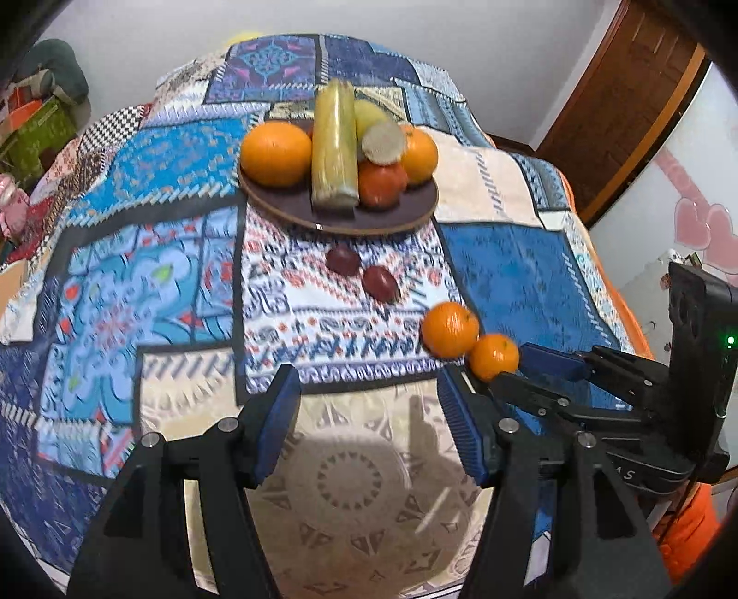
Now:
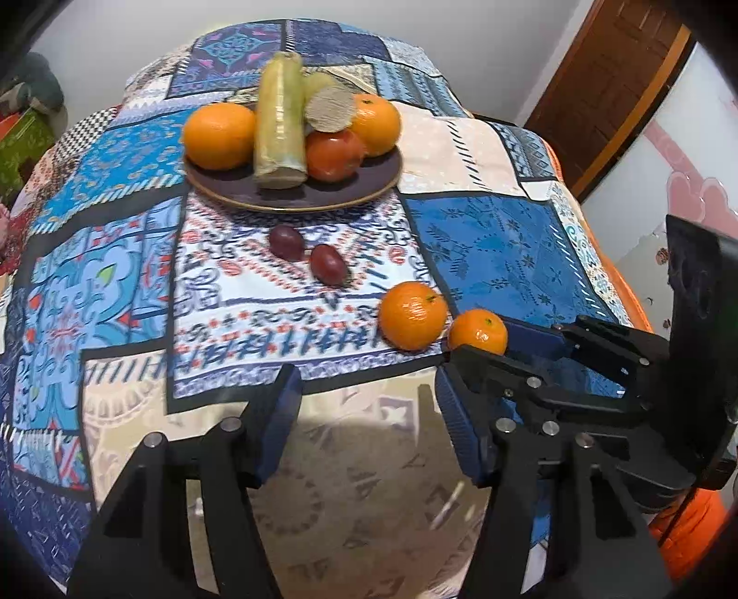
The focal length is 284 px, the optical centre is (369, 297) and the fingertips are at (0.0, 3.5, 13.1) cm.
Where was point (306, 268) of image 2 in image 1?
[359, 284]
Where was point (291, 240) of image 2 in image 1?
[349, 259]
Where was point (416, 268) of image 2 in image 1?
[449, 289]
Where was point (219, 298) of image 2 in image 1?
[286, 305]
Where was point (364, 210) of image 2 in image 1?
[406, 234]
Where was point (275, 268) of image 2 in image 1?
[332, 282]
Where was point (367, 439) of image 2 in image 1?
[413, 430]
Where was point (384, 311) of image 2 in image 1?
[426, 325]
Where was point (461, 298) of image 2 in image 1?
[486, 317]
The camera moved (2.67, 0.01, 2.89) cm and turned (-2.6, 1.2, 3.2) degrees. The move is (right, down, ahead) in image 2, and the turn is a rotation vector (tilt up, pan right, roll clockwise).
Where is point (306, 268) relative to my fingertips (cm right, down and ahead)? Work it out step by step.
Match in image 1: (359, 284)
Lens distortion: small
Corrected for the turn = (359, 284) rotated by (2.6, -1.2, -3.2) degrees = (352, 272)
Parallax in x = 352 - 306 = 46 px
Pixels from centre = 352 - 369 = -17 px
Depth = (focal length · move right - pixels from centre · move ahead) / parallax = (284 · 2.67 - (-17) · 2.89) / 46 = (758.28 - (-49.13)) / 46 = 807.41 / 46 = 17.6 cm
Right of the camera = (x - centre x) · depth / focal length = (306 - 369) · 17.6 / 284 = -3.9 cm
Down from the camera = (y - centre y) · depth / focal length = (268 - 297) · 17.6 / 284 = -1.8 cm
From the fingertips = (right, down, depth) - fingertips = (-3.9, -1.8, 17.6) - (0.0, 3.5, 13.1) = (-3.9, -5.3, 4.5) cm
If I closed now, would that point be between the fingertips? no
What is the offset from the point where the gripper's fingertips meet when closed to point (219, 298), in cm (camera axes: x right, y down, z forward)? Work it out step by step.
Match in image 1: (286, 305)
Lens distortion: too large to triangulate
Depth ≈ 13.8 cm
Right of the camera ≈ -8.1 cm
Down from the camera ≈ 0.1 cm
From the fingertips = (right, down, depth) - fingertips = (-8.1, 0.1, 13.8) - (0.0, 3.5, 13.1) = (-8.1, -3.4, 0.7) cm
If I closed now, would that point be between the fingertips? no
